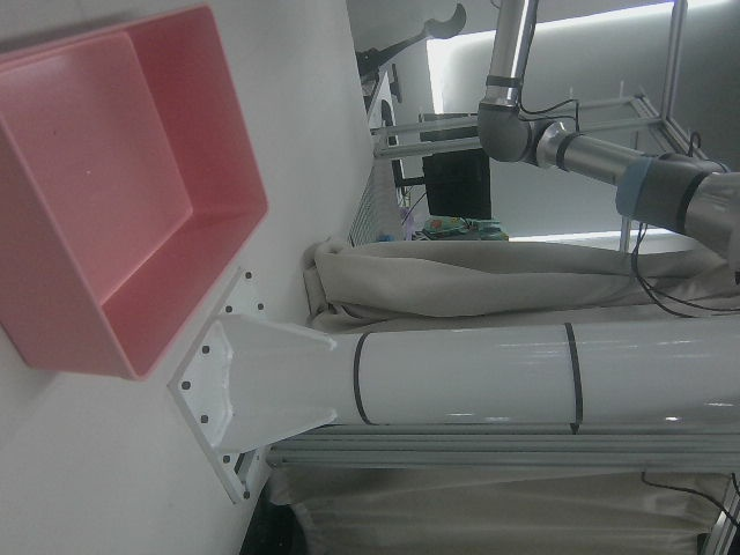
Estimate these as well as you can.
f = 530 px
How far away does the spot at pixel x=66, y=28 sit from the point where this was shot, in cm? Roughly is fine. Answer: roughly 49 centimetres
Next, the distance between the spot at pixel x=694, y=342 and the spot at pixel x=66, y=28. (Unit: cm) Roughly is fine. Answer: roughly 71 centimetres
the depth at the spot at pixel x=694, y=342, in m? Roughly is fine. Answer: roughly 0.59 metres
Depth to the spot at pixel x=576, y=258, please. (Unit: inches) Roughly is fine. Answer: roughly 41 inches
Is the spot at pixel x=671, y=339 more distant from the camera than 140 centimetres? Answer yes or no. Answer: no
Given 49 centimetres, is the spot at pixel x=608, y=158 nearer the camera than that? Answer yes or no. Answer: no
